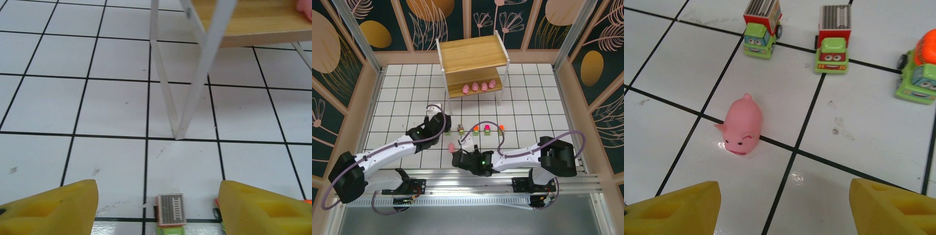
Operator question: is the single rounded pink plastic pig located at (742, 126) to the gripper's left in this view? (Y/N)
Y
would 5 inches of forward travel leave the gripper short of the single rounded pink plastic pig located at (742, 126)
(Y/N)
N
